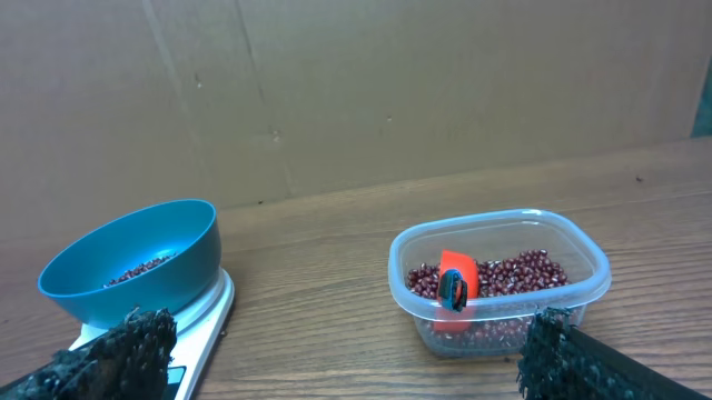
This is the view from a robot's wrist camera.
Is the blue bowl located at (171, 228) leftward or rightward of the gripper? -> left
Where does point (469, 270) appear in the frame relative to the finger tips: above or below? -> above
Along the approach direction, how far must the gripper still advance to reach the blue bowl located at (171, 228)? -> about 31.8 cm
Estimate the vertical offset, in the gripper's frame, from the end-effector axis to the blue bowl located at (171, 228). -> down by 14.9 cm
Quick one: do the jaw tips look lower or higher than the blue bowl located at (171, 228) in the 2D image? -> lower
